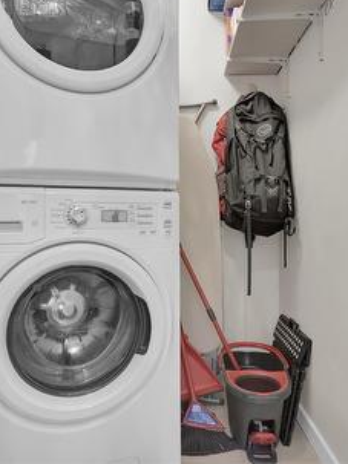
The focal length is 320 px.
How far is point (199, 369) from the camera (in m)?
1.60
